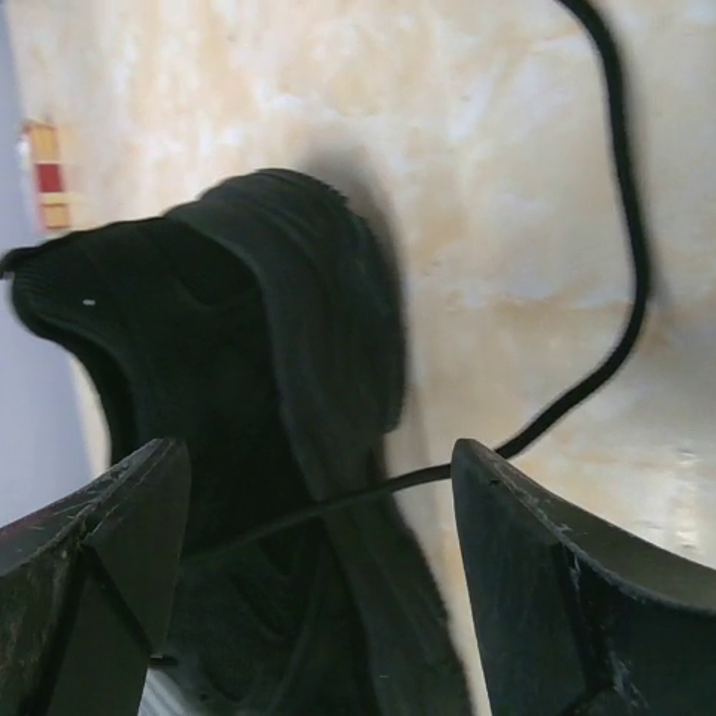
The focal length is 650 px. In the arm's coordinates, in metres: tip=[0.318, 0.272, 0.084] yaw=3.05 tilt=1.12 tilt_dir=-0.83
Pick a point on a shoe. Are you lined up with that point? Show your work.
Shoe: pixel (220, 309)
Where the gripper would land if it went straight down: (520, 405)
Offset right in the image ~ -0.059 m
Offset up in the image ~ 0.026 m
Image right, in the arm's axes = (cos(yaw), sin(yaw)) = (cos(3.05), sin(3.05)) = (-0.996, 0.091)
Image up, in the arm's axes = (-sin(yaw), cos(yaw)) = (-0.091, -0.996)
Move = offset right * image right + offset up * image up = -0.059 * (-0.996, 0.091) + 0.026 * (-0.091, -0.996) = (0.056, -0.031) m
Target = tip + move = (0.318, 0.272) + (0.056, -0.031) = (0.374, 0.241) m
Length of the move = sqrt(0.056**2 + (-0.031)**2) = 0.064 m
Lined up (within 0.02 m)? 0.064 >= 0.02, so no
